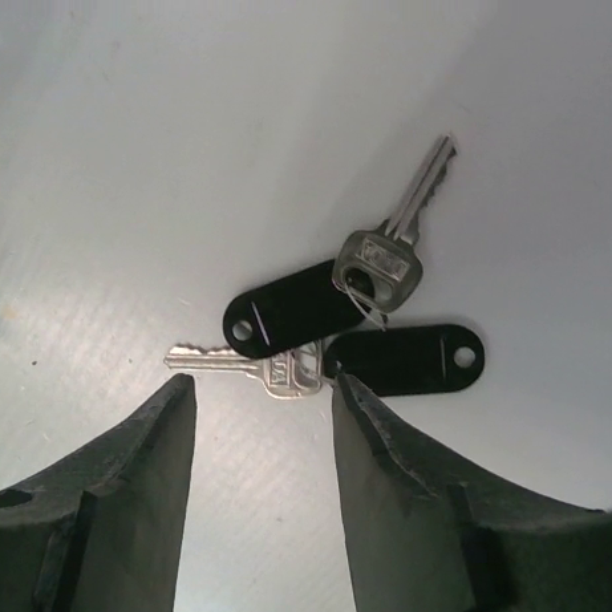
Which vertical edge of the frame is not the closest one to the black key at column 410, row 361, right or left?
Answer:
Left.
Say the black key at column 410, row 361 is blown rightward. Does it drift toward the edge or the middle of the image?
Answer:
The edge.
